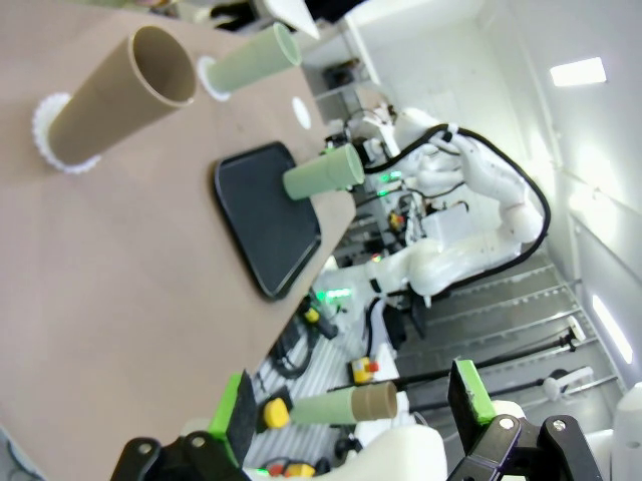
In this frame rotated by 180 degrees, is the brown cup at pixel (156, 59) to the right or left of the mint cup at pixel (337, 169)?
right
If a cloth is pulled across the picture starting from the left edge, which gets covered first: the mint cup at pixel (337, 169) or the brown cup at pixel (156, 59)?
the brown cup
